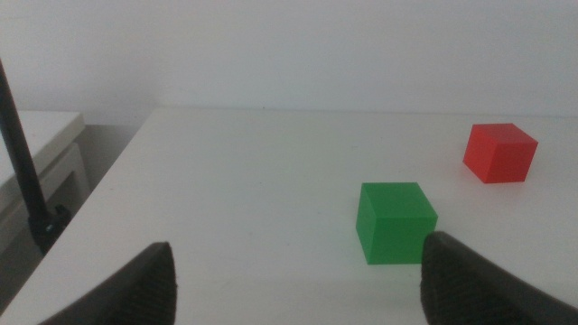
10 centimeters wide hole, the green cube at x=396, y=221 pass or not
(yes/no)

yes

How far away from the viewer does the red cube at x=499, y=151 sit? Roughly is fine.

46 centimeters

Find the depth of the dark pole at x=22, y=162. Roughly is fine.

42 centimeters

